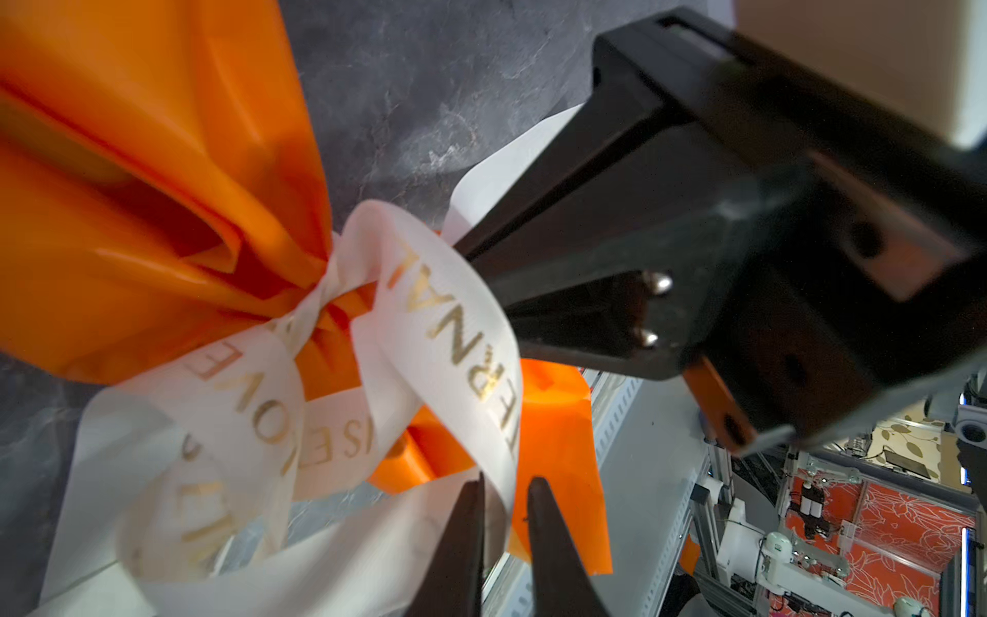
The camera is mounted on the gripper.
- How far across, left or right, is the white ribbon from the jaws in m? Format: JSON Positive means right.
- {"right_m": -0.052}
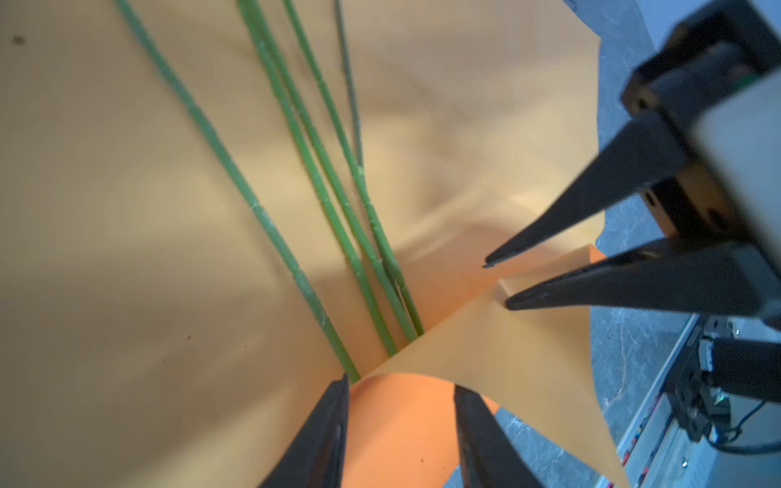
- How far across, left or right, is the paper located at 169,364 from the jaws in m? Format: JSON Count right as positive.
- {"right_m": -0.101}
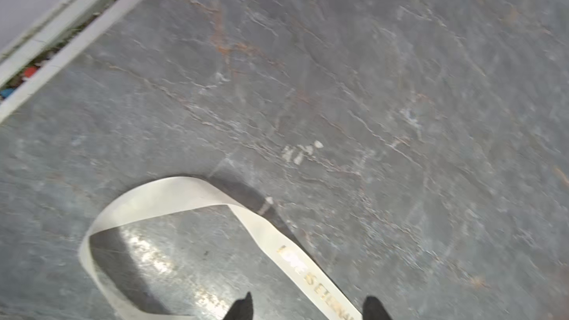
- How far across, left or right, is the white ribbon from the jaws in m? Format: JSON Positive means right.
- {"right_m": -0.099}
